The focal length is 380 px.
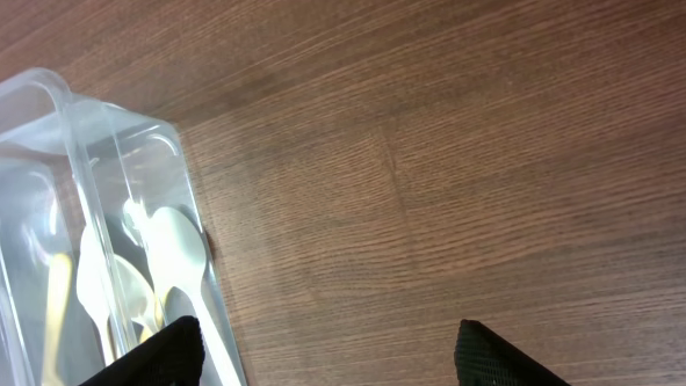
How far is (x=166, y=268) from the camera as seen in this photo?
0.275m

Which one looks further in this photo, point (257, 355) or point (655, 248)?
point (257, 355)

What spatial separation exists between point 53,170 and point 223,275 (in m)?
0.184

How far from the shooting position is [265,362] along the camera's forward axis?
0.879ft

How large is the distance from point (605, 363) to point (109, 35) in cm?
40.8

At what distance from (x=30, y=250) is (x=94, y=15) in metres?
0.214

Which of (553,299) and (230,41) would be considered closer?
(553,299)

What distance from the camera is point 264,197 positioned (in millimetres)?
263

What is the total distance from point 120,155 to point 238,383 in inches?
7.82

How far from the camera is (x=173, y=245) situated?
0.273m

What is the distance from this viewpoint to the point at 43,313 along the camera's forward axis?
1.059 ft

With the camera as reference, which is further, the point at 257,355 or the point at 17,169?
the point at 17,169

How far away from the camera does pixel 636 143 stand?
20.5 centimetres

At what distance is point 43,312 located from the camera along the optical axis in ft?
1.059

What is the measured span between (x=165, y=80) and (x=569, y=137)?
0.275m

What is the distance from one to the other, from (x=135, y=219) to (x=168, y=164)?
54mm

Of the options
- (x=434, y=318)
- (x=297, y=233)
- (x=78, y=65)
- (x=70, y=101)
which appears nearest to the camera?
(x=70, y=101)

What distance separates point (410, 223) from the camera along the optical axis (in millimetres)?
238

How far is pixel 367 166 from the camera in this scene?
0.244 metres

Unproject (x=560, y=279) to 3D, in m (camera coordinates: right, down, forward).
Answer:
(0.123, 0.050, 0.217)

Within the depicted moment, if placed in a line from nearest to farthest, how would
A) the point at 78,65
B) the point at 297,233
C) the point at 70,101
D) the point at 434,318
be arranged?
1. the point at 70,101
2. the point at 434,318
3. the point at 297,233
4. the point at 78,65

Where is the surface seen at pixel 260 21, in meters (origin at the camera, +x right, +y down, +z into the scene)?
(-0.057, -0.119, 0.260)

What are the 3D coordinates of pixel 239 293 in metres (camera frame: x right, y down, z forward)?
(-0.076, 0.074, 0.271)
